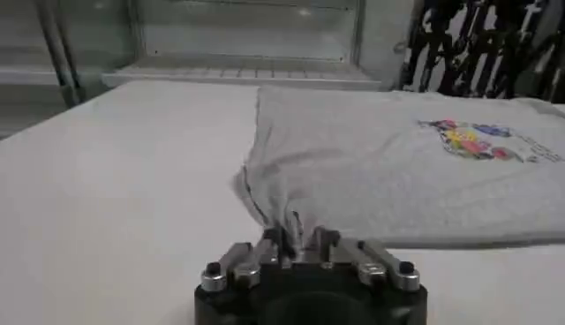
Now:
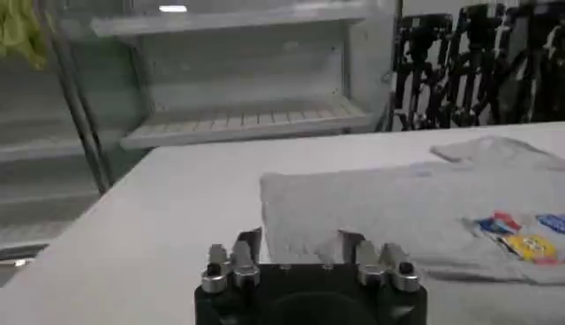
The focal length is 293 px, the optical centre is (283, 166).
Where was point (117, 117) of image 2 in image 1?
[101, 50]
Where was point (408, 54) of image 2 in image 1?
[428, 22]
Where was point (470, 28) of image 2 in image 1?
[499, 4]
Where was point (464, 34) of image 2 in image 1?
[493, 7]
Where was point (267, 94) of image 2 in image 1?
[271, 51]
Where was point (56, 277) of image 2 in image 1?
out of view
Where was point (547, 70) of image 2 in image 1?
out of view
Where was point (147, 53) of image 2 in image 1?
out of view
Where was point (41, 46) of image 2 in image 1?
out of view
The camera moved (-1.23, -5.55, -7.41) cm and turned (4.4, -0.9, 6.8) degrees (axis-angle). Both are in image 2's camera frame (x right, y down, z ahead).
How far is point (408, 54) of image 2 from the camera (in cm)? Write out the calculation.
In image 1: (428, 22)
Lens distortion: small
Without the rotation = (428, 22) rotated by (-4.4, 0.9, -6.8) degrees = (412, 32)
Disparity in y = 32 − 54 = -22 px
Pixels from centre = 32 − 166 = -134 px
Depth = (focal length × move down − pixels from centre × move ahead) ÷ disparity = (293 × (-5.55) − (-134) × (-7.41)) ÷ (-22) = (-1626.15 − 992.94) ÷ (-22) = -2619.09 ÷ (-22) = 119.0 cm
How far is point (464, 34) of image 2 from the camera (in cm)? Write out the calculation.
In image 1: (493, 7)
Lens distortion: small
Without the rotation = (493, 7) rotated by (-4.4, 0.9, -6.8) degrees = (473, 11)
Disparity in y = 11 − 34 = -23 px
Pixels from centre = 11 − 166 = -155 px
Depth = (focal length × move down − pixels from centre × move ahead) ÷ disparity = (293 × (-5.55) − (-155) × (-7.41)) ÷ (-23) = (-1626.15 − 1148.55) ÷ (-23) = -2774.7 ÷ (-23) = 120.6 cm
